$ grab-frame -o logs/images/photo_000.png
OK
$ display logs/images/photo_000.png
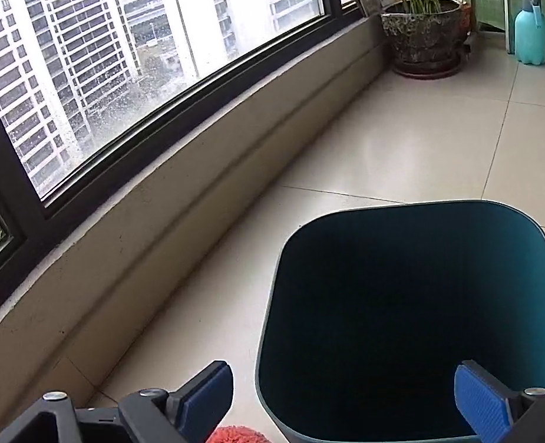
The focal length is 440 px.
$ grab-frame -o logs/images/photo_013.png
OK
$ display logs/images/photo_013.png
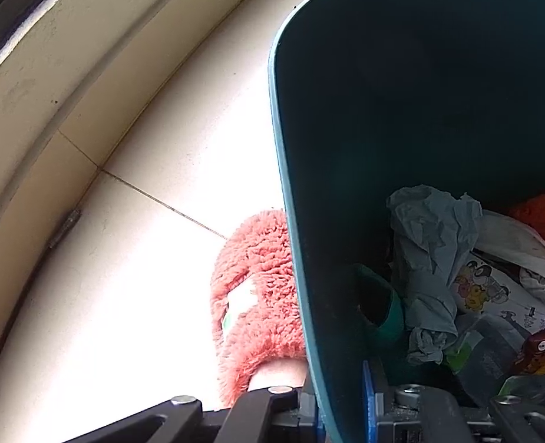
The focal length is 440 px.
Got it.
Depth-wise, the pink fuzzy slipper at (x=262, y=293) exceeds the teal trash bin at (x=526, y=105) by 0.062 meters.
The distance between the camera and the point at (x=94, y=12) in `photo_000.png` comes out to 0.689 meters.
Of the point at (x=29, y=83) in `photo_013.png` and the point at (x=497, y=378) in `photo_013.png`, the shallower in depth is the point at (x=497, y=378) in `photo_013.png`.
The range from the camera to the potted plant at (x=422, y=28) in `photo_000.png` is 1.274 meters.
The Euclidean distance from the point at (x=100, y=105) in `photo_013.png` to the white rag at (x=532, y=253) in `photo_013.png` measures 0.513 meters.
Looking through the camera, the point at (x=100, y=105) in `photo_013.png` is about 0.519 meters away.
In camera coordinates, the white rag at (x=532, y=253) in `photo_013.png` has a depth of 0.335 meters.
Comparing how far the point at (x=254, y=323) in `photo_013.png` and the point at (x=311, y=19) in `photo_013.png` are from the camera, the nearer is the point at (x=311, y=19) in `photo_013.png`.
